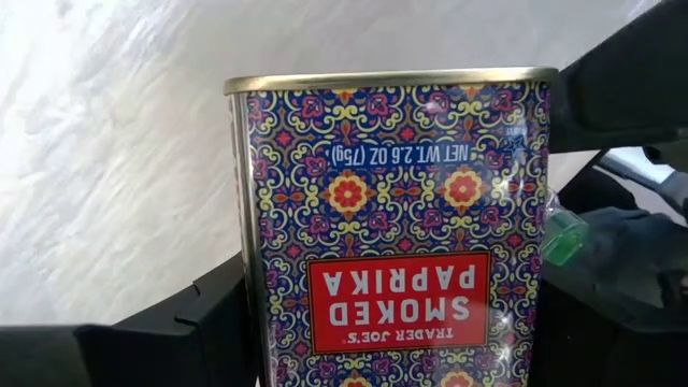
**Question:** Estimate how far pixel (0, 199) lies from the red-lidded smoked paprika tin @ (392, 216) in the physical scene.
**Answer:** The red-lidded smoked paprika tin @ (392, 216) and pixel (0, 199) sit about 207 mm from each other.

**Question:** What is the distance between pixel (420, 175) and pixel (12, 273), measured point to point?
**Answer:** The 3D distance between pixel (420, 175) and pixel (12, 273) comes to 241 mm.

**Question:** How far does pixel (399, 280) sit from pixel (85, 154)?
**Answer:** Pixel (85, 154) and pixel (399, 280) are 184 mm apart.

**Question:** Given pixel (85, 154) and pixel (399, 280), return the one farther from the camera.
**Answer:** Looking at pixel (85, 154) and pixel (399, 280), the one further back is pixel (85, 154).

